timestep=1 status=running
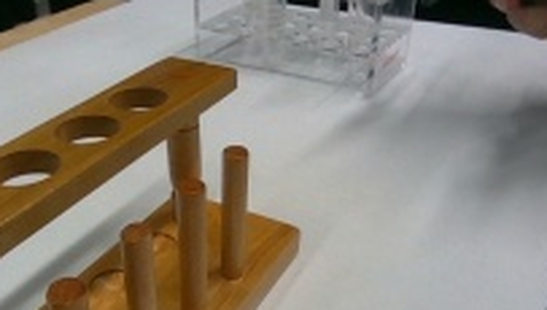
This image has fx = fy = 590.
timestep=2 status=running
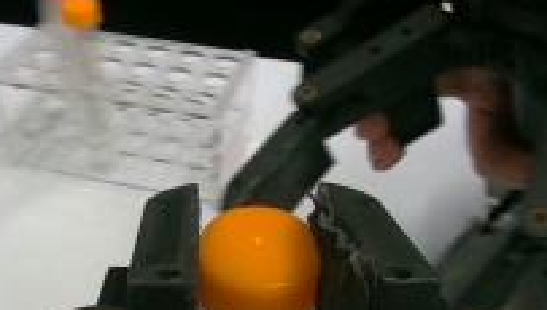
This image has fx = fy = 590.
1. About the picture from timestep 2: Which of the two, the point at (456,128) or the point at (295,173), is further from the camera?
The point at (456,128)
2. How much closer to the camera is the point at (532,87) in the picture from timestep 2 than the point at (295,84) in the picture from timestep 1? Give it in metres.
0.274 m
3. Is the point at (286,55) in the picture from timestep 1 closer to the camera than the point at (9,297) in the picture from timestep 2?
No
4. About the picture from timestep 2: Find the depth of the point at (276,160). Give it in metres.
0.178 m
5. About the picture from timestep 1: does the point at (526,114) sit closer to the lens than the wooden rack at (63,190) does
No
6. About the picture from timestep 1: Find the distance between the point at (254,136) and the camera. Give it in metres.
0.384 m
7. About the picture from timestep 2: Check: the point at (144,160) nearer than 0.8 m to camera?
Yes
